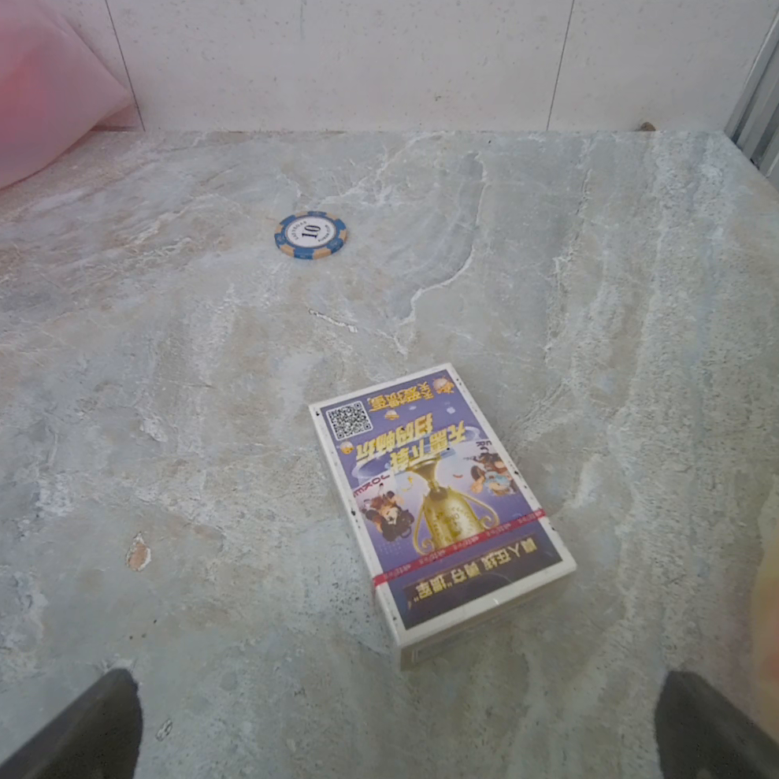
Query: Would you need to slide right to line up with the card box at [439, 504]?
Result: Yes
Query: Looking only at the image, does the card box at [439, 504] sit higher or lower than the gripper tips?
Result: Higher
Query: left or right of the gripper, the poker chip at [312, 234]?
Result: Left
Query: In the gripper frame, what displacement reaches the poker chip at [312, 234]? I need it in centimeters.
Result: 5.2 centimeters left, then 2.5 centimeters up, then 24.8 centimeters forward
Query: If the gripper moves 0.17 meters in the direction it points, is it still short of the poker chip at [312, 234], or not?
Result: Yes
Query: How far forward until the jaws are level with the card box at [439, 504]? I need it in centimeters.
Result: 7.8 centimeters
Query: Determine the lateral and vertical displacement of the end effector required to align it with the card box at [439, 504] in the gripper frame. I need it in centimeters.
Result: 1.2 centimeters right, then 2.3 centimeters down
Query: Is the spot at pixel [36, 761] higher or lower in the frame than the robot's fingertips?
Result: Lower
